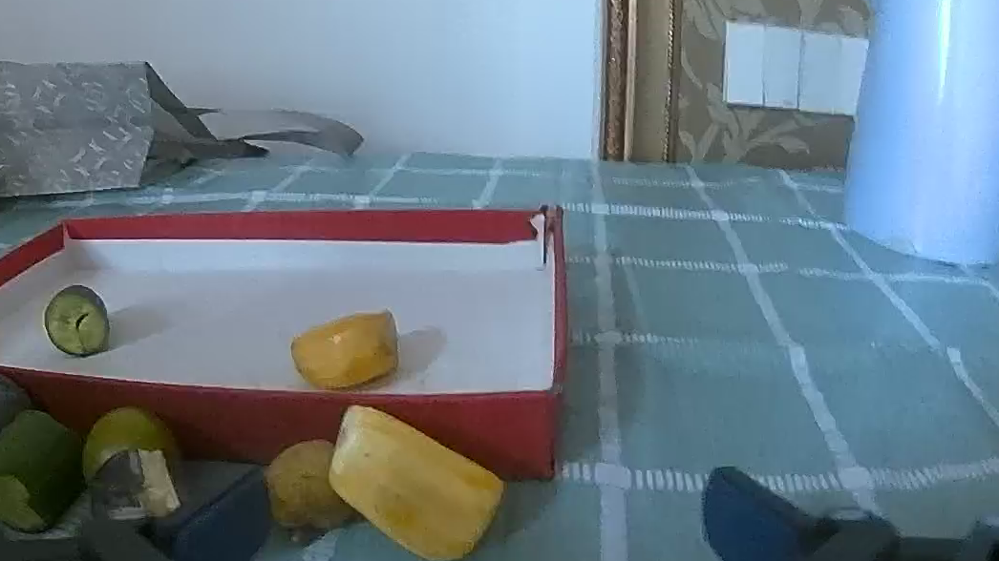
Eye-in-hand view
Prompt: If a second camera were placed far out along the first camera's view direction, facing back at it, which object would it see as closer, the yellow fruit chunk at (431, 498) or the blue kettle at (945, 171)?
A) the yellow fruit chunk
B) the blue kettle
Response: B

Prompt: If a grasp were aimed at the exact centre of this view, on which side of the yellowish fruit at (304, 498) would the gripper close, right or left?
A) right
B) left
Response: A

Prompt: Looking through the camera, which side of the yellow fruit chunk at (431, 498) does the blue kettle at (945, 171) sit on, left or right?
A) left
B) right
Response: B

